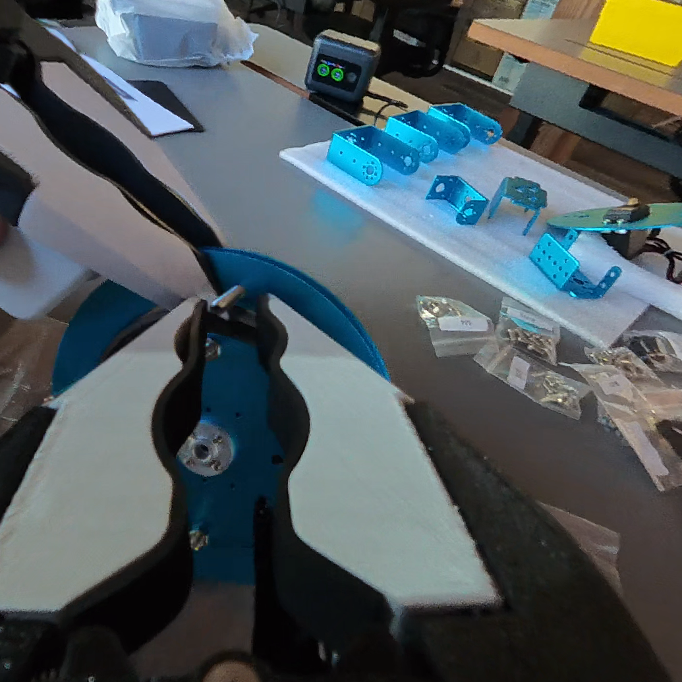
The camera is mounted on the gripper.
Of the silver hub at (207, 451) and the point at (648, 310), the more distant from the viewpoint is the point at (648, 310).
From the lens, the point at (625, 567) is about 265 mm away.
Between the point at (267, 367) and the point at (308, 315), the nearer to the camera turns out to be the point at (267, 367).
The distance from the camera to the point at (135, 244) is 136 mm.
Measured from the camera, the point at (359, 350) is 161 mm away.
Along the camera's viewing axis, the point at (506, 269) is 442 mm out.
